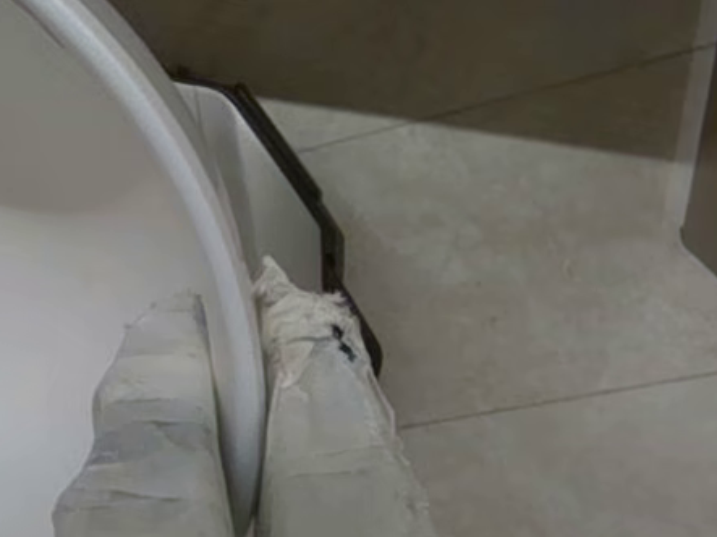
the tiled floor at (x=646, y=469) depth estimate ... 122.8 cm.
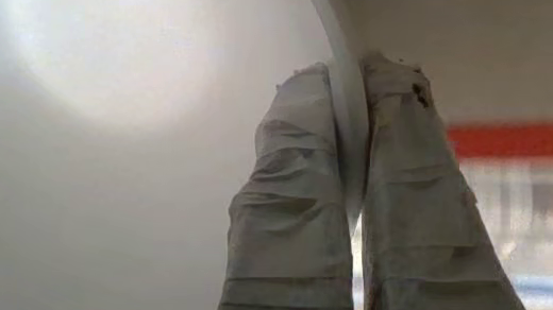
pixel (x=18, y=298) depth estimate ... 15.5 cm.
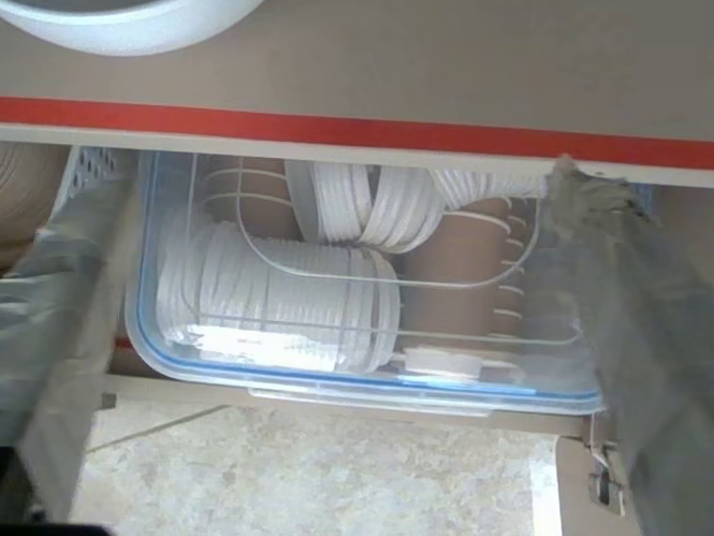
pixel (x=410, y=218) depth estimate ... 44.2 cm.
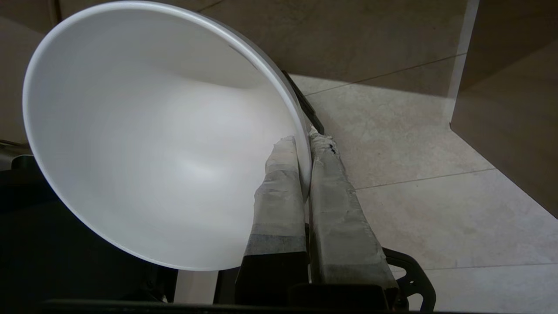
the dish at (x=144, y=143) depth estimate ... 15.8 cm.
